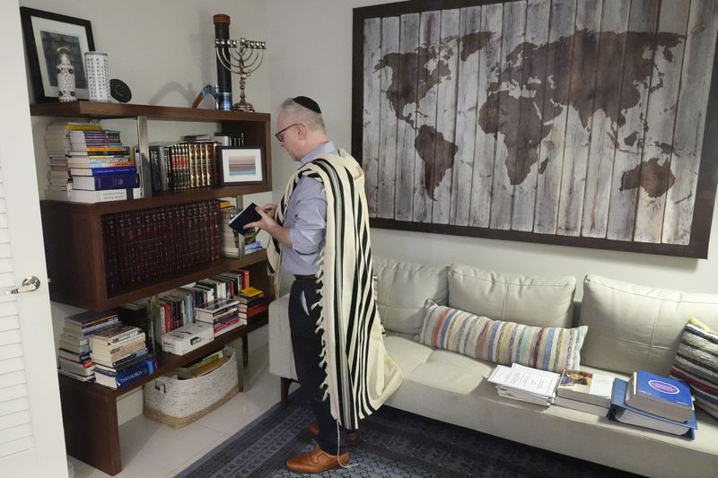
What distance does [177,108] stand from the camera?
8.10 feet

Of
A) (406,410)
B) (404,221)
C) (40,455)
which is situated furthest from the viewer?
(404,221)

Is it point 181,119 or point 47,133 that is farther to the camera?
point 181,119

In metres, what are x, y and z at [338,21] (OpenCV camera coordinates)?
(-0.13, -1.37, 3.24)

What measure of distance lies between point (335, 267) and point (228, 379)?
118 cm

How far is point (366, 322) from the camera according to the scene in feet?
7.70

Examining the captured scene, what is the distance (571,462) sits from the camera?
236 cm

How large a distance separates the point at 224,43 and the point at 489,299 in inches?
79.0

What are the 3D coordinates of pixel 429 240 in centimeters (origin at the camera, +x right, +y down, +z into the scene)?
(43, 1, 315)

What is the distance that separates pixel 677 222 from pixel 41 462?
2978 millimetres

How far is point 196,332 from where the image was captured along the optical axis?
2699 millimetres

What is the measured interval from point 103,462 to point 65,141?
1438 mm

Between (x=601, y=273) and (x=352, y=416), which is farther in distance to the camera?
(x=601, y=273)

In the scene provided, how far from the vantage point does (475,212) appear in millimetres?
2945

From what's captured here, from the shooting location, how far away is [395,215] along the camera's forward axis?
3.20 meters

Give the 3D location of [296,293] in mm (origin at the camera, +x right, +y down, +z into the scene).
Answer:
(-275, 242, 2277)

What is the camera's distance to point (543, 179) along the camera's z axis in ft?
8.99

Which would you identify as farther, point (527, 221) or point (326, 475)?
point (527, 221)

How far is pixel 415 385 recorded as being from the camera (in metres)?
2.39

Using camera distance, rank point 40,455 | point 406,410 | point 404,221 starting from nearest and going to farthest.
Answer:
point 40,455, point 406,410, point 404,221

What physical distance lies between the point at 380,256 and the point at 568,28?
5.36ft

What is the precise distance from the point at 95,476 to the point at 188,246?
1.13 m

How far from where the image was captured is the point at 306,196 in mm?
2119
